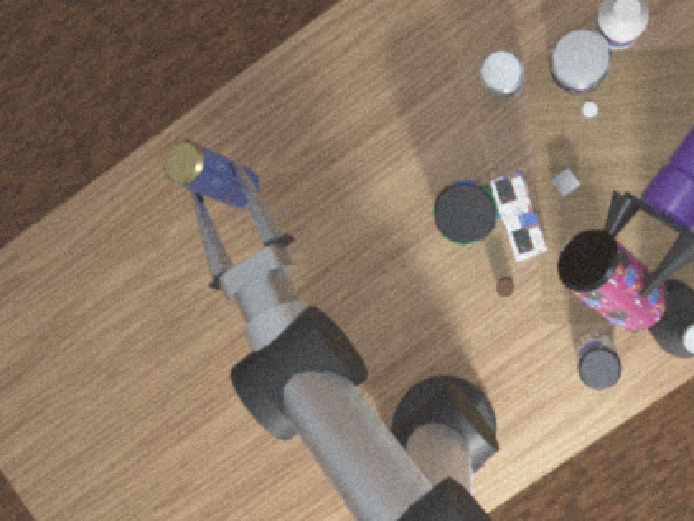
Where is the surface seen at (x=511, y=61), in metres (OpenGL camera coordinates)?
(0.195, 0.236, -1.356)

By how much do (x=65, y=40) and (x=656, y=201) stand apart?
1.653 m

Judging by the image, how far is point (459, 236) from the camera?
140.8 centimetres

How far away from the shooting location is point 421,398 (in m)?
1.506

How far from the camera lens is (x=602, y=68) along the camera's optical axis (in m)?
1.362

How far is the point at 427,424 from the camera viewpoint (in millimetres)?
1392

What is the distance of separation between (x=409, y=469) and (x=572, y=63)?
0.536 metres

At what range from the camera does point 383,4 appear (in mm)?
1509

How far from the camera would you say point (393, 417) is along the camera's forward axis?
59.74 inches

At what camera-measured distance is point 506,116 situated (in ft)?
4.901

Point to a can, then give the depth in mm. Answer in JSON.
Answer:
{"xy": [501, 75], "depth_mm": 1359}

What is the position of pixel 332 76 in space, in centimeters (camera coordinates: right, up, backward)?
(-1.9, 24.3, -152.8)

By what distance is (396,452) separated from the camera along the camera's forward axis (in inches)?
45.93

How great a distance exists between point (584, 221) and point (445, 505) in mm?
549
